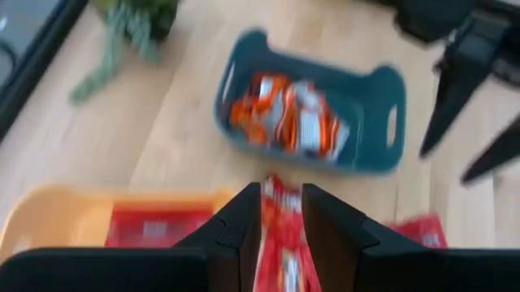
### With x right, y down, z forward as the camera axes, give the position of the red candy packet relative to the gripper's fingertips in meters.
(0.010, 0.077, 0.194)

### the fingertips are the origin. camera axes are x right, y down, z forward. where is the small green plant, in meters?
(-0.154, -0.170, 0.195)

